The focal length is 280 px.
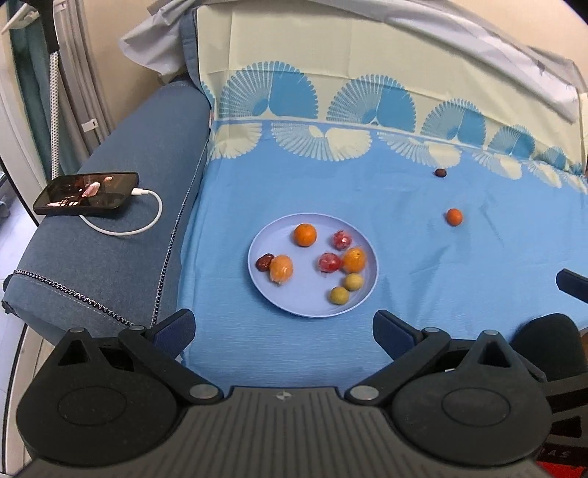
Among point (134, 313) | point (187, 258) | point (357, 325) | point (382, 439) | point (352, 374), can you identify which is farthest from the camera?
point (187, 258)

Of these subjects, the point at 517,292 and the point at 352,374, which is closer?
the point at 352,374

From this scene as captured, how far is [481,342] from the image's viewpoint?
2.99 inches

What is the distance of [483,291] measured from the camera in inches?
15.26

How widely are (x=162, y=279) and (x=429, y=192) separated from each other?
22.49 inches

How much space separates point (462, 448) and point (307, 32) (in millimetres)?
774

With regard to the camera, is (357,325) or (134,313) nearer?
(134,313)

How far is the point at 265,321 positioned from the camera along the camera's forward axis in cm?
36.6

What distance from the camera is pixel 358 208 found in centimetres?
52.7

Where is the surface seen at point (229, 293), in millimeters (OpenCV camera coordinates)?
(-84, 71, 392)

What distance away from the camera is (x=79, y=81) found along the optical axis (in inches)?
23.09

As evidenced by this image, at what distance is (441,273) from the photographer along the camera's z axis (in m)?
0.413

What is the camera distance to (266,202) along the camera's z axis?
1.735 ft

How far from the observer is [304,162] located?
625 millimetres

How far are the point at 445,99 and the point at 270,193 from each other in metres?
0.627

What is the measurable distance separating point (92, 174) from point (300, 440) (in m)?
0.409

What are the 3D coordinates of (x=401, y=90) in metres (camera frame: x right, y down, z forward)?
(0.328, -0.443, 0.640)

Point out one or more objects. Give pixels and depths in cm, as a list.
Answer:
- blue armrest [116, 266]: 26.5 cm
- phone [86, 193]: 28.2 cm
- dark date [440, 172]: 59.9 cm
- pale blue plate [352, 309]: 36.0 cm
